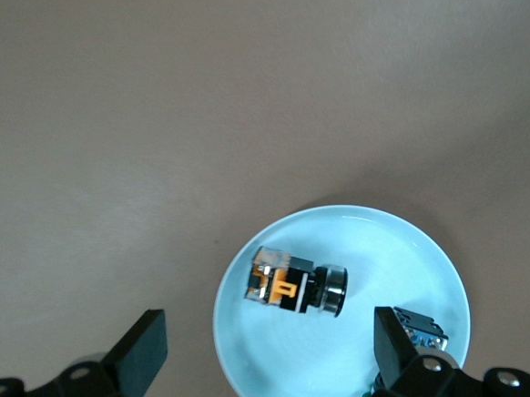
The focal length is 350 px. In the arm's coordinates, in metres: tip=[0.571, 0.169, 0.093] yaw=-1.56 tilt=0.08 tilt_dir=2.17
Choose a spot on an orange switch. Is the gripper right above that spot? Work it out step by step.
Orange switch: at (293, 290)
Where the gripper would land: (288, 252)
Error right in the image ≈ 0.005 m
Error up in the image ≈ -0.019 m
Image right, in the arm's axes = (cos(yaw), sin(yaw)) = (cos(-1.56), sin(-1.56)) = (0.011, -1.000)
Image up, in the arm's axes = (-sin(yaw), cos(yaw)) = (1.000, 0.011)
Move = error right × image right + error up × image up = 0.005 × (0.011, -1.000) + (-0.019) × (1.000, 0.011) = (-0.019, -0.005) m
New position = tip + move = (0.571, 0.169) + (-0.019, -0.005) = (0.552, 0.164) m
Distance to move = √((-0.019)² + (-0.005)²) = 0.01965 m
Lined up (within 0.02 m)? 0.01965 < 0.02, so yes
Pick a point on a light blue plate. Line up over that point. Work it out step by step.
Light blue plate: at (427, 260)
Where the gripper would land: (288, 252)
Error right in the image ≈ 0.102 m
Error up in the image ≈ -0.010 m
Image right, in the arm's axes = (cos(yaw), sin(yaw)) = (cos(-1.56), sin(-1.56)) = (0.011, -1.000)
Image up, in the arm's axes = (-sin(yaw), cos(yaw)) = (1.000, 0.011)
Move = error right × image right + error up × image up = 0.102 × (0.011, -1.000) + (-0.010) × (1.000, 0.011) = (-0.009, -0.102) m
New position = tip + move = (0.571, 0.169) + (-0.009, -0.102) = (0.562, 0.067) m
Distance to move = √((-0.009)² + (-0.102)²) = 0.102 m
Lined up before the move (within 0.02 m)? 0.102 ≥ 0.02, so no
